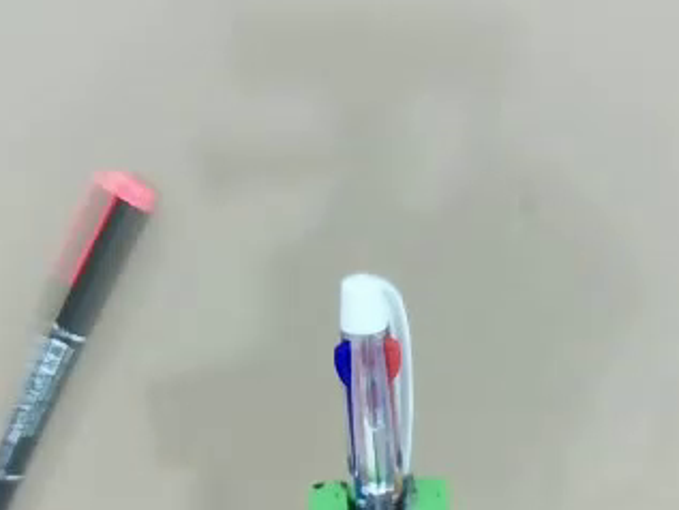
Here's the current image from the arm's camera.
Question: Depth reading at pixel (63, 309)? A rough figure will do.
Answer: around 22 cm

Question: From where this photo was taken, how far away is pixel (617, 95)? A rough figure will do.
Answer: around 23 cm

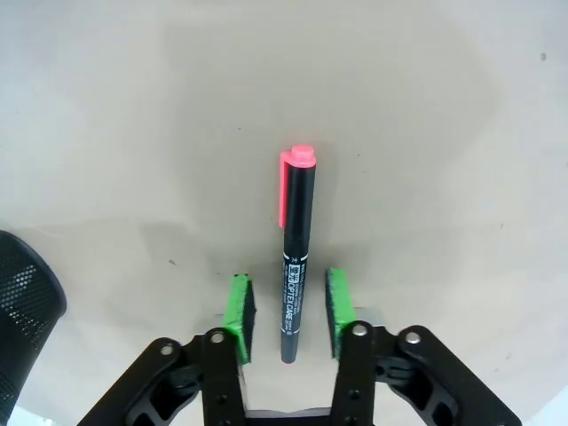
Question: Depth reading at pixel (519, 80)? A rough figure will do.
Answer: around 10 cm

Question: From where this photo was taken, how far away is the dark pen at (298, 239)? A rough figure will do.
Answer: around 13 cm

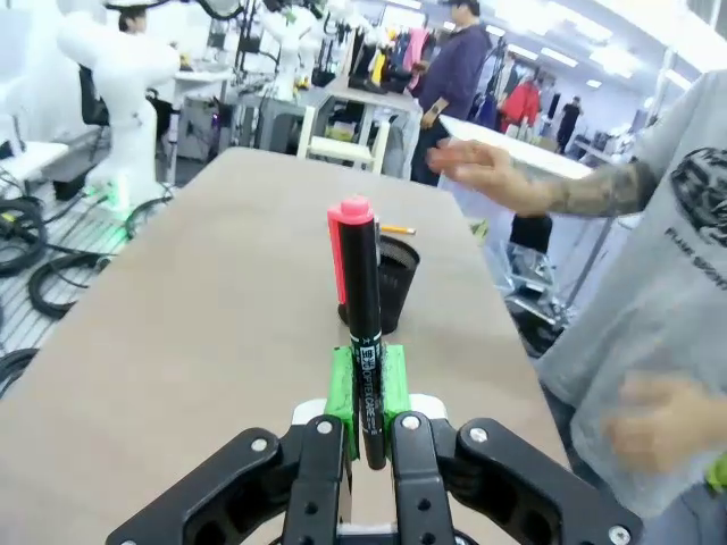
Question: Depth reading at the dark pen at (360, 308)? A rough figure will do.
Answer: around 12 cm

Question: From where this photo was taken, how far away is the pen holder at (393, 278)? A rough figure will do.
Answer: around 46 cm

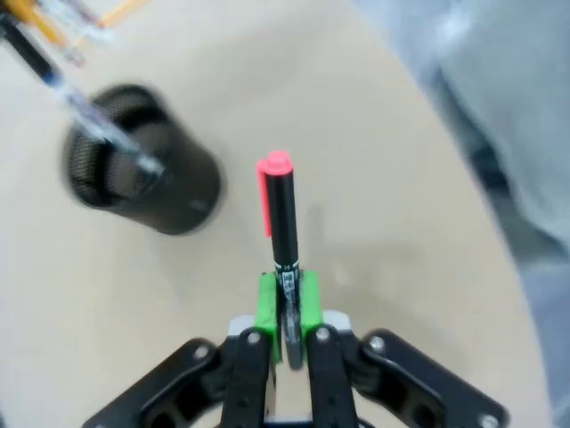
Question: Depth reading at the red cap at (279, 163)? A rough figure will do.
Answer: around 11 cm

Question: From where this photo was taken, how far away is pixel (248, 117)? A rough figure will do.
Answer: around 27 cm

